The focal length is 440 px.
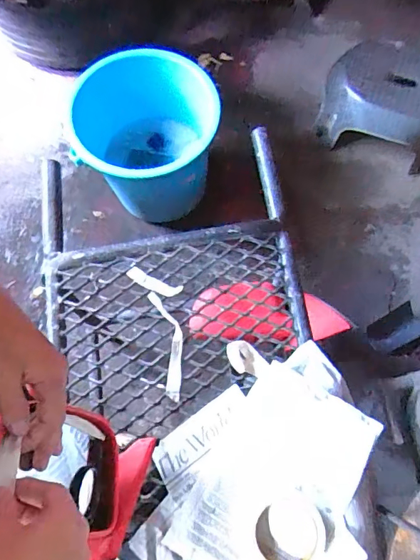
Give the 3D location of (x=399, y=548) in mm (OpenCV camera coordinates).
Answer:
(257, 364, 578)

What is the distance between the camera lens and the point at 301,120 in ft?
4.67

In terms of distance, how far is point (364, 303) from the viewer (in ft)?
3.98

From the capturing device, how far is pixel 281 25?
62.55 inches

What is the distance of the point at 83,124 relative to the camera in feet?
4.17

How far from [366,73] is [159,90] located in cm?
60.5

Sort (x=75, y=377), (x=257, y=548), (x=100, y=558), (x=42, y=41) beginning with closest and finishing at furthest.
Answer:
(x=100, y=558)
(x=257, y=548)
(x=75, y=377)
(x=42, y=41)

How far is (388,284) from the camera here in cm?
121.7

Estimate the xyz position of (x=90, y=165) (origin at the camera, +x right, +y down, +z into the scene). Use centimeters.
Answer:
(-26.8, -25.8, 101.4)

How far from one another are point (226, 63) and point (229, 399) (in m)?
1.35

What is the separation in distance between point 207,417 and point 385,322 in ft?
2.42

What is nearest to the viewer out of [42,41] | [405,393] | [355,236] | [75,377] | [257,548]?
[257,548]

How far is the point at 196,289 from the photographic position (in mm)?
697

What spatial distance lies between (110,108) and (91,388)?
84.7cm

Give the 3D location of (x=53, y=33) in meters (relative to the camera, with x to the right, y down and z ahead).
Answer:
(-0.516, -0.813, 1.498)

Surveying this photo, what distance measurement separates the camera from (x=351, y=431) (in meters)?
0.61

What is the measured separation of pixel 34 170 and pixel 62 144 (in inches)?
4.92

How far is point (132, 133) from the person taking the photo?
1.27 metres

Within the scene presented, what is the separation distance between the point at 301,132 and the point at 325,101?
0.398 feet

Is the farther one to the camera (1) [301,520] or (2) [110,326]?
(2) [110,326]

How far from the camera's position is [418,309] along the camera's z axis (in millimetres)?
1174

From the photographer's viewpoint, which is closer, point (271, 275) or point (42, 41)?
point (271, 275)
